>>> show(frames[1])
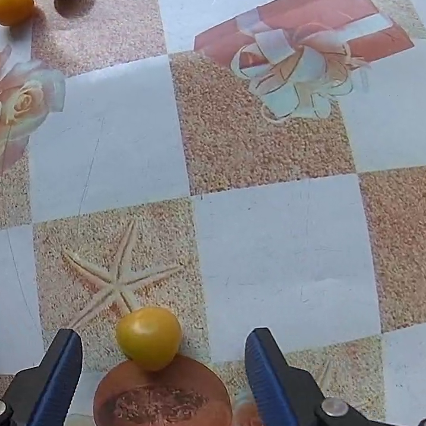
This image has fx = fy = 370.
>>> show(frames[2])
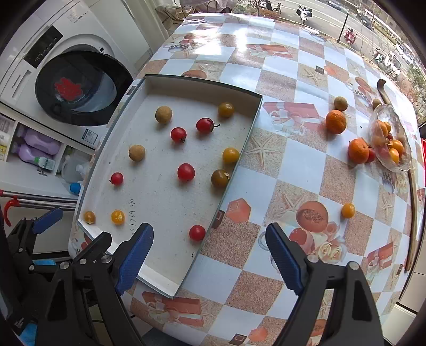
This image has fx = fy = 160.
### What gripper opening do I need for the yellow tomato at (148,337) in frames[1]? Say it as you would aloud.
Two centimetres

